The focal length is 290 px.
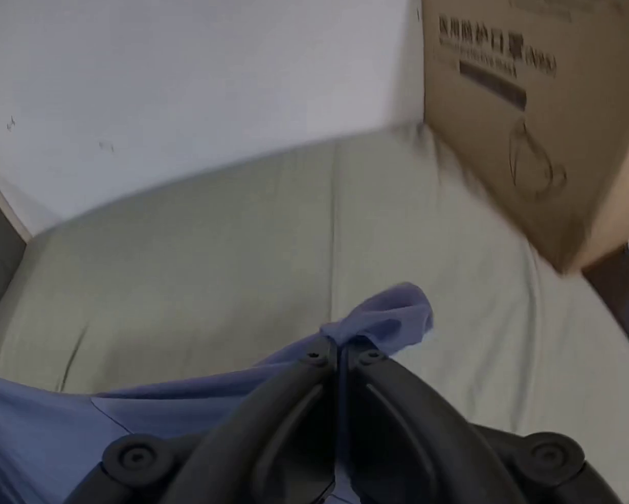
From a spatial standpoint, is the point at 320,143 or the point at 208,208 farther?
the point at 320,143

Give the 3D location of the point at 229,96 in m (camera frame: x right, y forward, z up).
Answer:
(-0.219, 0.637, 0.380)

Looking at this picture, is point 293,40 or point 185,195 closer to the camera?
point 293,40

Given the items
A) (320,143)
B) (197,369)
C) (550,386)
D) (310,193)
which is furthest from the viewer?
(320,143)

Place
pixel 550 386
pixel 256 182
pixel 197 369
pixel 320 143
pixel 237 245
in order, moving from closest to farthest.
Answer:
pixel 550 386 < pixel 197 369 < pixel 237 245 < pixel 256 182 < pixel 320 143

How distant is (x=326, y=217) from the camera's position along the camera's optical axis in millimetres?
537

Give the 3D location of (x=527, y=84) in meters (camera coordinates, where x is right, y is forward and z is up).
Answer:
(0.332, 0.317, 0.255)

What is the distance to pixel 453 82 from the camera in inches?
20.94

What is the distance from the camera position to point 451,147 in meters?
0.629

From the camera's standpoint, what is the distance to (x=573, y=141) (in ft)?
0.884

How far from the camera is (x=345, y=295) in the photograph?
0.421m

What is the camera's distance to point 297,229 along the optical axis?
52.9cm

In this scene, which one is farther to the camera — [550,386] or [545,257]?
[545,257]

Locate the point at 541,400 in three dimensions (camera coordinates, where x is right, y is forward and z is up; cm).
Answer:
(27.2, 25.7, -19.5)

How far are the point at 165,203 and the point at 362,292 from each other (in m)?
0.555

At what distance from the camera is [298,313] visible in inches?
16.33

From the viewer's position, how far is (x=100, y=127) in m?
0.614

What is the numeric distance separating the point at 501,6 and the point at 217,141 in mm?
721

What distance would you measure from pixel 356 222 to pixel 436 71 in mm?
456

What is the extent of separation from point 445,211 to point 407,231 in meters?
0.090

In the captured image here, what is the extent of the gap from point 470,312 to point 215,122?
0.713 m

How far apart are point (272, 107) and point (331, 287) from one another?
0.501 meters

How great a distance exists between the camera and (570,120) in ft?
0.853
